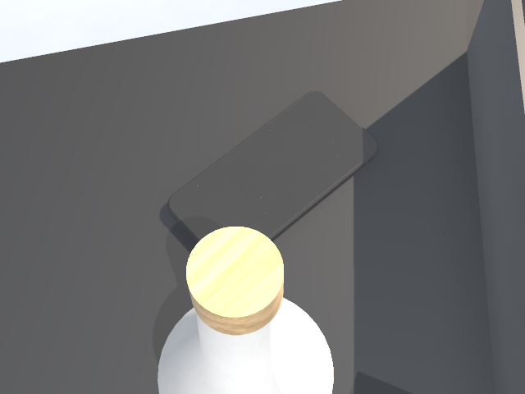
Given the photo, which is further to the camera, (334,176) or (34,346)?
(334,176)

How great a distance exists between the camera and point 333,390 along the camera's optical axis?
0.533 meters

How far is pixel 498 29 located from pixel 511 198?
0.416ft

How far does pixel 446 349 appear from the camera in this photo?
21.45 inches

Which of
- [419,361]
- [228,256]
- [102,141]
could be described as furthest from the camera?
[102,141]

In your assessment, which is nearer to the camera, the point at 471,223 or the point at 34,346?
the point at 34,346

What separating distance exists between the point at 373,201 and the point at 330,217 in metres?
0.035

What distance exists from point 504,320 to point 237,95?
266mm

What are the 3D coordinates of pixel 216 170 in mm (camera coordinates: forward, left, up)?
(601, 34, 20)

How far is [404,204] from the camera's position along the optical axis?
59.5cm

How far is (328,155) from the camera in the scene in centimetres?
60.6

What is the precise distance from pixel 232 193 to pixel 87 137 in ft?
0.411

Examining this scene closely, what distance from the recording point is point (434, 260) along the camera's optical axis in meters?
0.575

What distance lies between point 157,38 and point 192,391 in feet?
1.350

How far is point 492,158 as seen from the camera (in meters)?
0.562

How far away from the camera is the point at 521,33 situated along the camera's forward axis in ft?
1.695

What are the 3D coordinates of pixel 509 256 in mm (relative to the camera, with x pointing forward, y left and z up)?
(509, -155, -37)

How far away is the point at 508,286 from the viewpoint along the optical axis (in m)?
0.510

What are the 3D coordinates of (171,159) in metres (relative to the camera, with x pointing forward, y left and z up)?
(0.615, 0.069, 0.028)

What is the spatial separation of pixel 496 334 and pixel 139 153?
0.947 ft

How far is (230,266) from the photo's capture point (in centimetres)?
24.9

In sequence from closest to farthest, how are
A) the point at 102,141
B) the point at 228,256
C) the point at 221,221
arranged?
the point at 228,256 → the point at 221,221 → the point at 102,141

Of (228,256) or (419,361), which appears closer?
(228,256)
